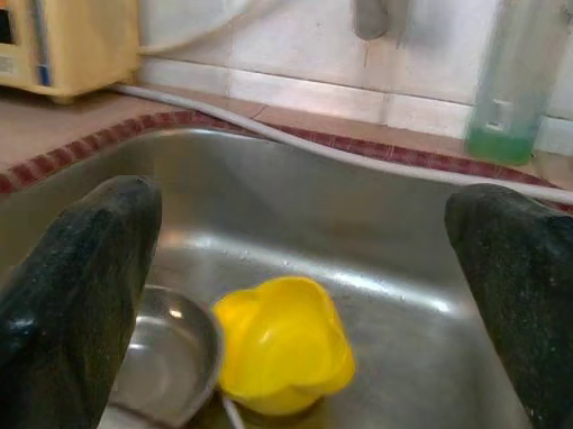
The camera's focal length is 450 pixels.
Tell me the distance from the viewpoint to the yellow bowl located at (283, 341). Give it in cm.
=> Around 37.2 cm.
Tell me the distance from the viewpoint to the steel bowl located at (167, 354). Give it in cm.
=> Around 38.7 cm.
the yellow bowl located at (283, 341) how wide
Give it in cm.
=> Around 9.9 cm.
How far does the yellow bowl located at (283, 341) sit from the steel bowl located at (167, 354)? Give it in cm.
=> Around 10.1 cm.
